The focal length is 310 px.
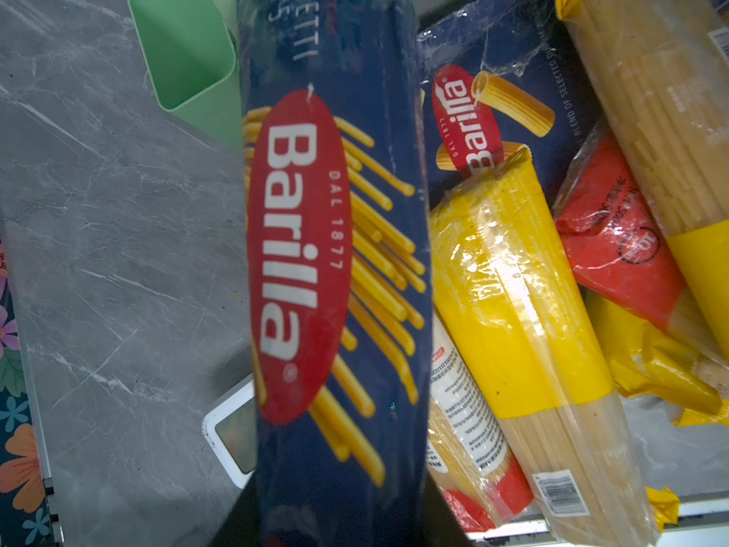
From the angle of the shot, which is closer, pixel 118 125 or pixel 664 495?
pixel 664 495

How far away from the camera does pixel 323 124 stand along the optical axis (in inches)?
2.34

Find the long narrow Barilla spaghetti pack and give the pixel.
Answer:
(334, 284)

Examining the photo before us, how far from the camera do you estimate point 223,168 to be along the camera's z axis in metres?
0.295

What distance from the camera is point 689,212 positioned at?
0.552 feet

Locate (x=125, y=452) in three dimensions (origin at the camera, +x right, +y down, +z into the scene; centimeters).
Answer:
(-25.1, 17.6, 30.1)

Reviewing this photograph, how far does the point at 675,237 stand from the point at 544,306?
7.0 cm

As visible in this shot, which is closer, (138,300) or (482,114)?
(482,114)

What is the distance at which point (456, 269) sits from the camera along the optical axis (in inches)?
7.90

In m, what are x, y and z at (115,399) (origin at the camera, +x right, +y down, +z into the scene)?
(-0.263, 0.125, 0.303)

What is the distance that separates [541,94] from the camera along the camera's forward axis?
21.5 centimetres

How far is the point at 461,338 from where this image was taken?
0.697 feet

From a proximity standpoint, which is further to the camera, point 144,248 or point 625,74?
point 144,248

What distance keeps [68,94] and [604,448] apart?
56.8 centimetres

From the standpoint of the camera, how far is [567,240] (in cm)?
20.1

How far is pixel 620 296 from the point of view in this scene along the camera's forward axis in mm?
206

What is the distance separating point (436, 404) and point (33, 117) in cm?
50.0

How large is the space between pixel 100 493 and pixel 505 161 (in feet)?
1.571
